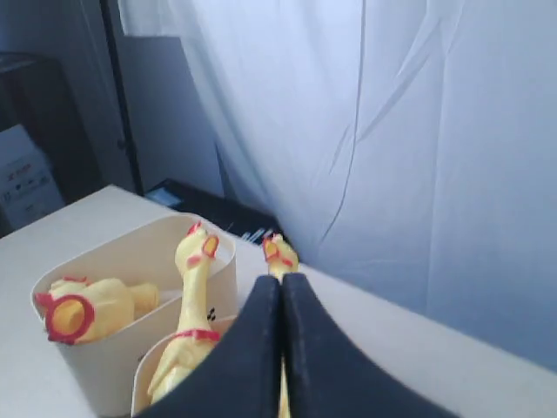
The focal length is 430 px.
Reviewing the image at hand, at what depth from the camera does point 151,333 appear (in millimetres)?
499

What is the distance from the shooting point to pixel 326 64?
2.300 ft

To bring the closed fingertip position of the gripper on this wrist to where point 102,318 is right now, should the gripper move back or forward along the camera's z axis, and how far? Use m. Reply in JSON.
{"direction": "forward", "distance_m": 0.346}

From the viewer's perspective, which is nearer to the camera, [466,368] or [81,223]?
[466,368]

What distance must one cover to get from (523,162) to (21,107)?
1.571 metres

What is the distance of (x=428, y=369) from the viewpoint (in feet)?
1.952

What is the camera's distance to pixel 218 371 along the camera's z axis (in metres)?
0.073

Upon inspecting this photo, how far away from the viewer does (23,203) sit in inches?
62.48

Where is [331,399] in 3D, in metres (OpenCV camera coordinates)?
(0.008, 0.030, 0.063)

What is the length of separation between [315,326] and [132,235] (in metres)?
0.590

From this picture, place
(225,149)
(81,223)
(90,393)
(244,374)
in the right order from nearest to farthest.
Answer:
1. (244,374)
2. (90,393)
3. (81,223)
4. (225,149)

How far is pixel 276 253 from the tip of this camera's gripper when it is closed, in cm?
38.5

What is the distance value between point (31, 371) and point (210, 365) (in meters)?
0.679

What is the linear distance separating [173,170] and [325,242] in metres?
0.689

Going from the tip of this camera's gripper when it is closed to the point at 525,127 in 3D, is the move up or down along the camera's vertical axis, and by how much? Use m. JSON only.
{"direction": "up", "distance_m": 0.114}

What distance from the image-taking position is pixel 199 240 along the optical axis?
1.675 ft

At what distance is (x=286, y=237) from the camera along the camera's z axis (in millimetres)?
1029

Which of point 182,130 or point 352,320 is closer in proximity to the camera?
point 352,320

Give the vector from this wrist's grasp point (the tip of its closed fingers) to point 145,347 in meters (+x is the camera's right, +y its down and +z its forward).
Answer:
(-0.154, 0.147, 0.380)

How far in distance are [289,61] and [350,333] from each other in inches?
18.23

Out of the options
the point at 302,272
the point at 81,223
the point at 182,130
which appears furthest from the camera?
the point at 182,130

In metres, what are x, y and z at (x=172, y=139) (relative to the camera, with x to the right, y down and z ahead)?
(-0.321, -0.157, 1.319)

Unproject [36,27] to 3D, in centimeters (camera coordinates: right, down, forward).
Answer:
(-88.7, -60.0, 159.2)

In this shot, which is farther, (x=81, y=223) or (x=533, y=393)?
(x=81, y=223)

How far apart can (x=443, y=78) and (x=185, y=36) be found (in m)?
0.577

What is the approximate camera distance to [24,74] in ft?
4.937

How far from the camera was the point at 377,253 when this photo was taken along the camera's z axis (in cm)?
82.2
